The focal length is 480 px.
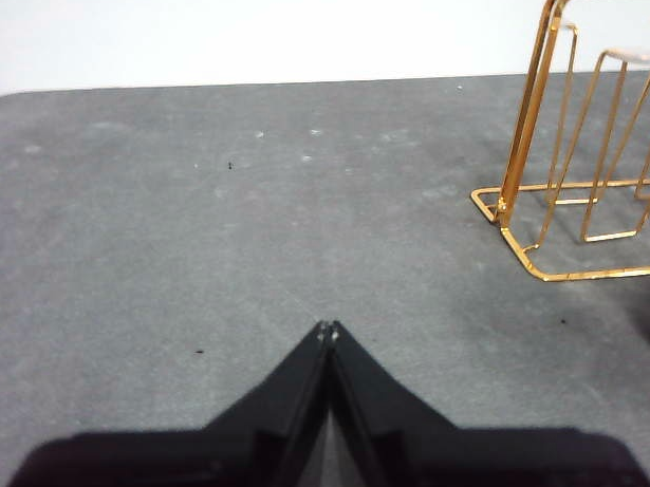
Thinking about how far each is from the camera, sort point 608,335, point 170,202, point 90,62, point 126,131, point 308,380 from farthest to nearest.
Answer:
point 90,62 > point 126,131 > point 170,202 > point 608,335 > point 308,380

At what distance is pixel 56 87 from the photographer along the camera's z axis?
65.7cm

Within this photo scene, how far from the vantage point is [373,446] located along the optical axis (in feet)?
0.24

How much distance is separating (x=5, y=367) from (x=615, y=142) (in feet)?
1.89

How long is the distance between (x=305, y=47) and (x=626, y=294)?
525 mm

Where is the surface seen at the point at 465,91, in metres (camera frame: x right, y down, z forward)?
(0.193, -0.210, 0.659)

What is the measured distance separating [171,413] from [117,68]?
0.56m

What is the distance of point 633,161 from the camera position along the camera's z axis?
478 millimetres

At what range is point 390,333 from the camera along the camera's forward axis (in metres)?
0.28

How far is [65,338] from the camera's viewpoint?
0.28 m

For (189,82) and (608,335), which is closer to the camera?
(608,335)

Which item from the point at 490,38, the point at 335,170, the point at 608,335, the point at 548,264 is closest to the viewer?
the point at 608,335

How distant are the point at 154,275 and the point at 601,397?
0.906 ft

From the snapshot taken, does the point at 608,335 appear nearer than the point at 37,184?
Yes

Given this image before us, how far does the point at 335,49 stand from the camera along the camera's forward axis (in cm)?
68.2

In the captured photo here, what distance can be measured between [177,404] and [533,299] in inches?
8.81

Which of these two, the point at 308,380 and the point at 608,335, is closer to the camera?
the point at 308,380

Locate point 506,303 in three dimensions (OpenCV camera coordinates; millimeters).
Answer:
(116, 38, 306)

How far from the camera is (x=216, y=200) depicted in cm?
41.1

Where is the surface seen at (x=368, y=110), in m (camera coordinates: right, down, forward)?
(0.054, -0.167, 0.600)

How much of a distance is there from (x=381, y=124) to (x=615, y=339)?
0.36 metres

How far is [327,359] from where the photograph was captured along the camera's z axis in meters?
0.11

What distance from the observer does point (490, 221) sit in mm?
386
